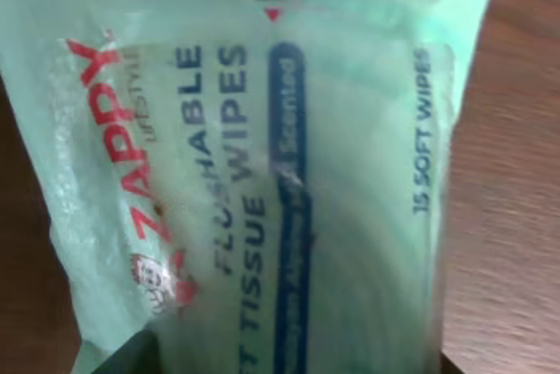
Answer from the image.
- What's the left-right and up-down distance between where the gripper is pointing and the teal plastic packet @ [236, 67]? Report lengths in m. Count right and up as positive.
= [-0.005, 0.054]
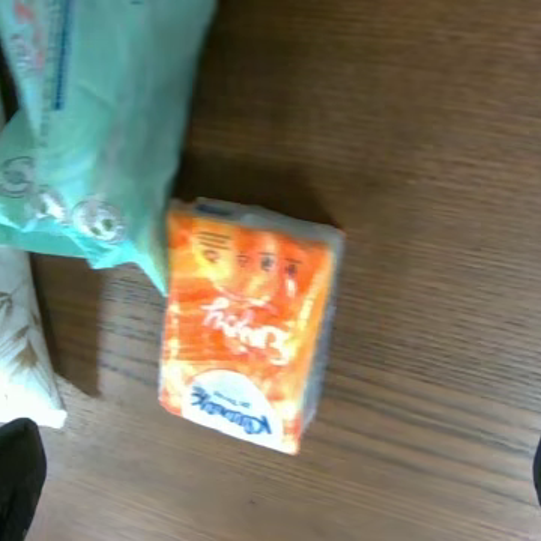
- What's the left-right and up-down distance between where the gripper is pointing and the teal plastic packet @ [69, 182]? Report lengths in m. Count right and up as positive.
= [-0.057, 0.038]
